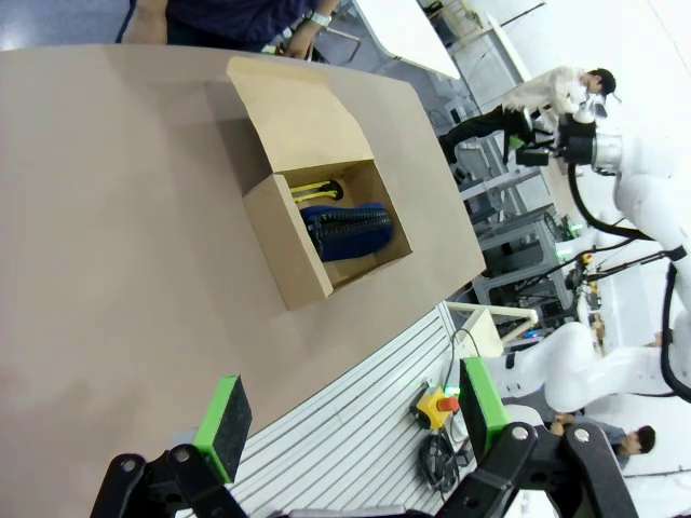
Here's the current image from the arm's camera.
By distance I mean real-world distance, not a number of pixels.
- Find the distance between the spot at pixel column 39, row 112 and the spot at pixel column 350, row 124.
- 503 mm
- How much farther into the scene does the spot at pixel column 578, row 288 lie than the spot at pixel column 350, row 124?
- 1698 mm
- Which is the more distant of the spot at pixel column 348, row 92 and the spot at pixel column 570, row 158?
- The spot at pixel column 348, row 92
